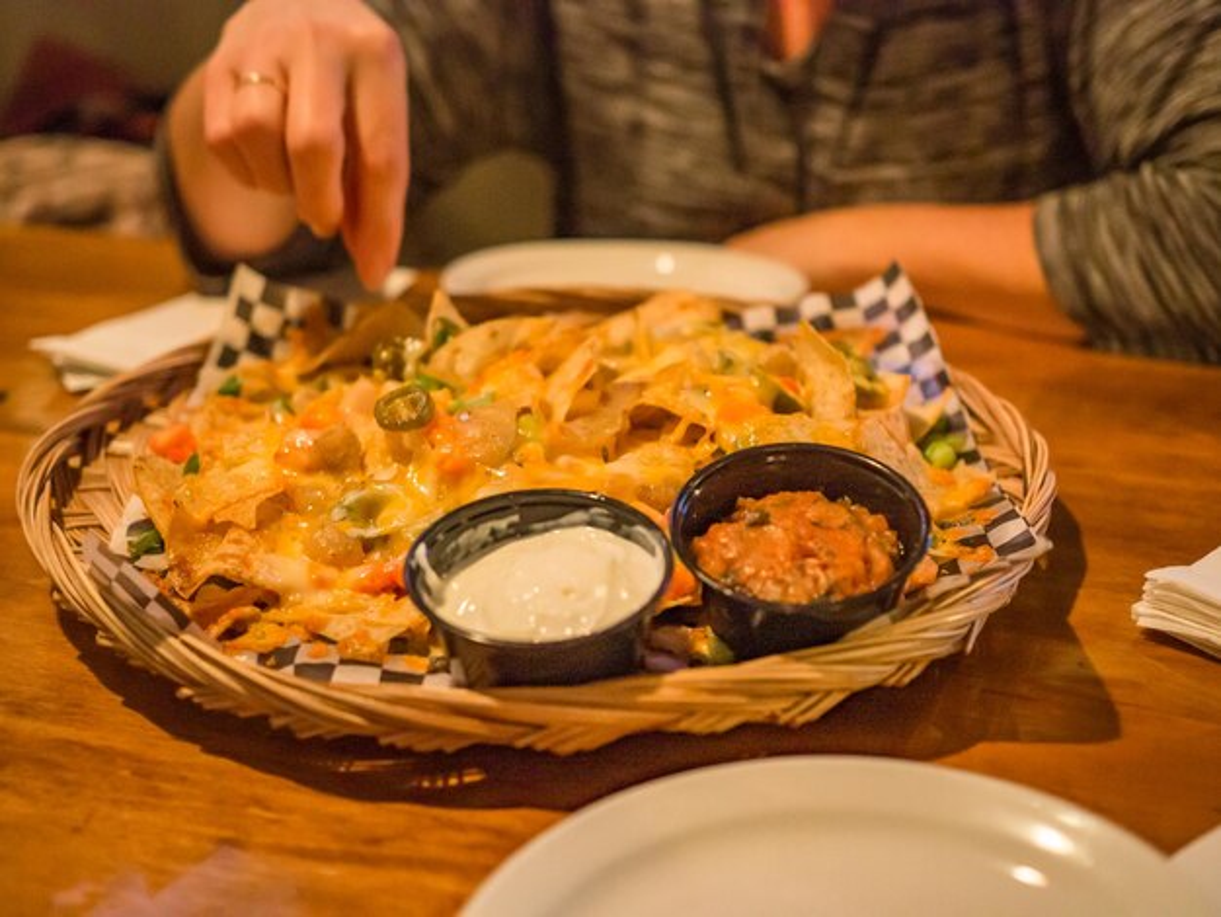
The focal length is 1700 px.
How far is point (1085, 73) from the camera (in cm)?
72.4
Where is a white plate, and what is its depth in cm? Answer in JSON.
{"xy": [625, 270], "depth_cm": 74.0}
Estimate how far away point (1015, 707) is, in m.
0.48
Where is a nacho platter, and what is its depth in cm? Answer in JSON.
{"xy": [551, 715], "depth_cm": 45.2}
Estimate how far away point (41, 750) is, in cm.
48.1
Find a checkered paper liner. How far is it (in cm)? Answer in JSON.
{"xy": [295, 313], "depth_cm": 64.1}
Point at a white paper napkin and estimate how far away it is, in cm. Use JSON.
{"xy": [151, 334], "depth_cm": 68.7}
